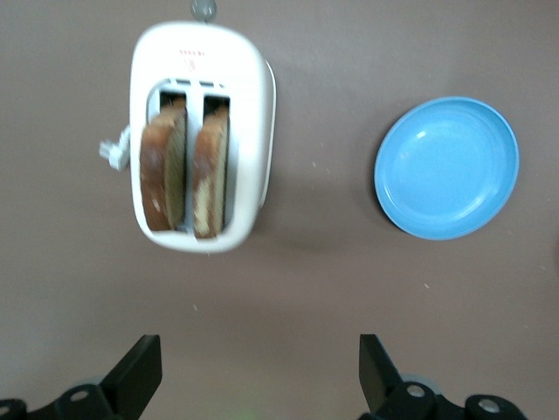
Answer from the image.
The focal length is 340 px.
1. Give me the width of the blue plate at pixel 447,164, please. (Unit: m) Leave out the unit.
0.196
2. I want to know how far the slice at pixel 163,137 is from the camera. (Unit: m) Leave out the unit.
0.263
3. How far does the camera sit from the blue plate at pixel 447,164 in m? Leave out the unit.
0.479
